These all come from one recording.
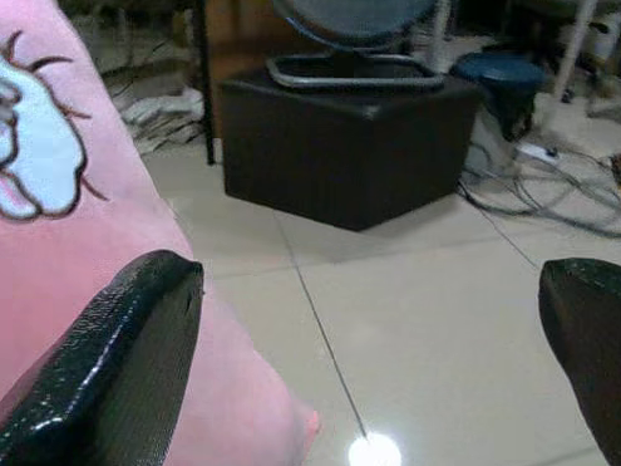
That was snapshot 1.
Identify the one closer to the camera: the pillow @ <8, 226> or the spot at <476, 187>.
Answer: pillow @ <8, 226>
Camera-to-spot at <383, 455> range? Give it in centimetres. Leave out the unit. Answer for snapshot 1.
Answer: 74
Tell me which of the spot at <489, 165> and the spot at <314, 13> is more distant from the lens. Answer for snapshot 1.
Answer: spot at <489, 165>
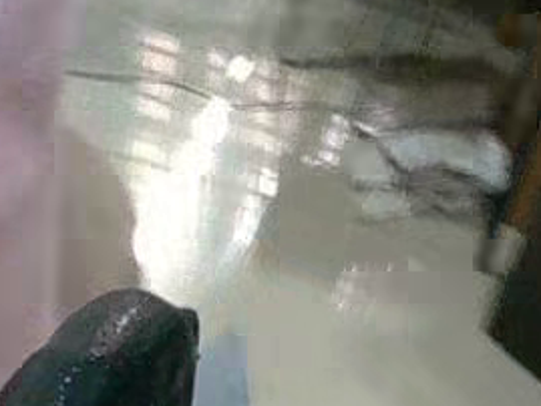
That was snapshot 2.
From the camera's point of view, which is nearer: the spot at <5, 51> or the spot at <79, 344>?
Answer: spot at <79, 344>
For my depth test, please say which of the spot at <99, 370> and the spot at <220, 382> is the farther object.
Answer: spot at <220, 382>
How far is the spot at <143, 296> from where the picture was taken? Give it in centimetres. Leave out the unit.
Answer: 10
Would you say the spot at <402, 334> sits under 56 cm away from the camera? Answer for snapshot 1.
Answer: no
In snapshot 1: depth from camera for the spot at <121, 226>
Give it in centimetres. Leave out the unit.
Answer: 22
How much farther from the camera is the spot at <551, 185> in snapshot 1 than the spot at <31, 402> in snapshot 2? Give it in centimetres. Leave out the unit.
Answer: 130
